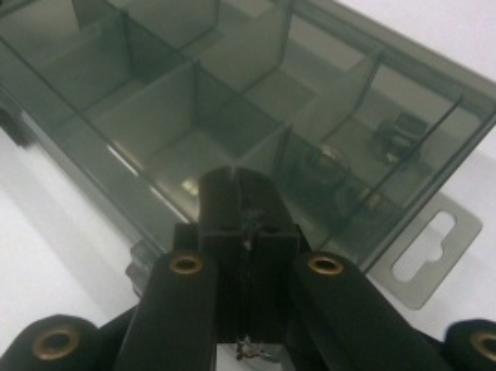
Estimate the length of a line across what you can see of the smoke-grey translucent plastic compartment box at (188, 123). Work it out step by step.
Real span ~ 19.6 cm
Opposite edges: (0, 123), (493, 123)
Span in the image = 493 - 0 = 493 px
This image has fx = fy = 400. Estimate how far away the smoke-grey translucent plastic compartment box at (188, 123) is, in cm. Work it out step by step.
Depth = focal length * real span / span in the image = 400 * 19.6 / 493 = 15.9 cm
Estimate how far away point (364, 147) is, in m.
0.187
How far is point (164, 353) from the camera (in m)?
0.052
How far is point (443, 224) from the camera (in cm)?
16.6
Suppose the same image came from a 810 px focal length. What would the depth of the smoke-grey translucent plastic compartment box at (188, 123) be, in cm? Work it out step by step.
Depth = focal length * real span / span in the image = 810 * 19.6 / 493 = 32.2 cm
